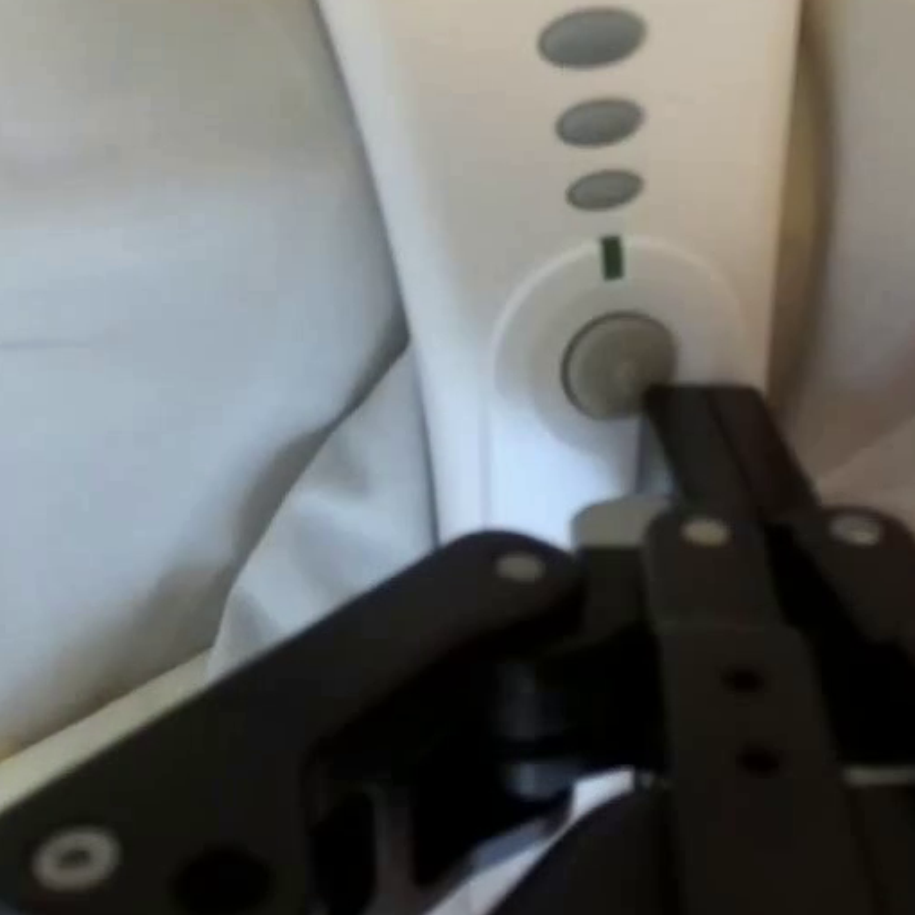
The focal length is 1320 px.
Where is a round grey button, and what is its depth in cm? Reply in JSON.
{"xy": [619, 357], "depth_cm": 16.5}
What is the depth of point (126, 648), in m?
0.197
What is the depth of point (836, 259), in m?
0.162
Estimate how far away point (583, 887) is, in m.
0.085
